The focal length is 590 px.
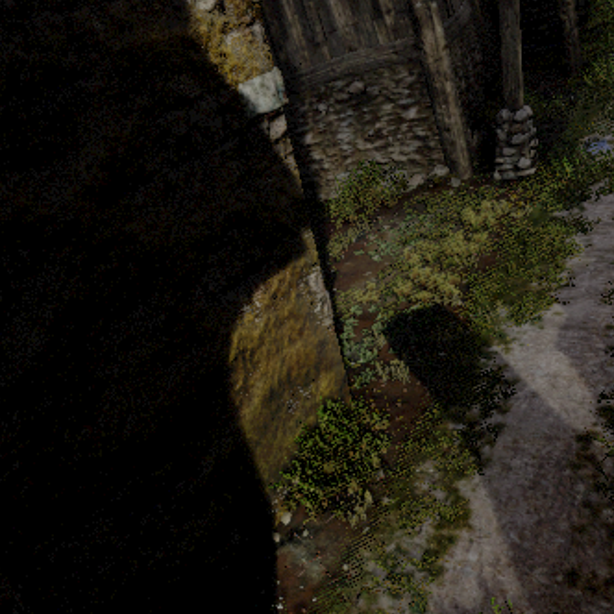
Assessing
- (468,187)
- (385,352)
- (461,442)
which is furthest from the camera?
(468,187)

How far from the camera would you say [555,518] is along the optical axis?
5.48 meters

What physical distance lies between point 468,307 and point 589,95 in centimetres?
788

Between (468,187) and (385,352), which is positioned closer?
(385,352)

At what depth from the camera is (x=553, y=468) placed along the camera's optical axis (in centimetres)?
593

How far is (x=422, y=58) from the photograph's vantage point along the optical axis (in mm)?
11596

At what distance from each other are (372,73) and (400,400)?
7502mm

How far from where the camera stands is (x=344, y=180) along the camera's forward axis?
1344 cm

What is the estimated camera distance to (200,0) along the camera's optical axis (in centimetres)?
505

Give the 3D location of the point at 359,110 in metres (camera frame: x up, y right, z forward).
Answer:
(4.10, 1.13, 12.64)

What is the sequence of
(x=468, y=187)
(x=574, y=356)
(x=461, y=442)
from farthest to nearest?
(x=468, y=187) > (x=574, y=356) > (x=461, y=442)

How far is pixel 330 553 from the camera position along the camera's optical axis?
610 cm

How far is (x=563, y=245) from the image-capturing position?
8.94 m

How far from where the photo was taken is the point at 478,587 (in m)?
5.19

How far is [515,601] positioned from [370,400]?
10.3ft

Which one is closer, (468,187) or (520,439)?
(520,439)

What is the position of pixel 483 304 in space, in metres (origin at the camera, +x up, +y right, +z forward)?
(0.02, 2.64, 8.74)

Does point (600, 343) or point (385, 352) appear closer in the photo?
point (600, 343)

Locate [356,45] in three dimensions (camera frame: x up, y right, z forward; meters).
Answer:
(5.17, 0.99, 12.04)

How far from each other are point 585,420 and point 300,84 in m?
9.38

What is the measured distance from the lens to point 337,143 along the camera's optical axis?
1321 cm

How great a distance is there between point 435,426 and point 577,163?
20.1ft

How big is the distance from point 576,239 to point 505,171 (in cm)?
304
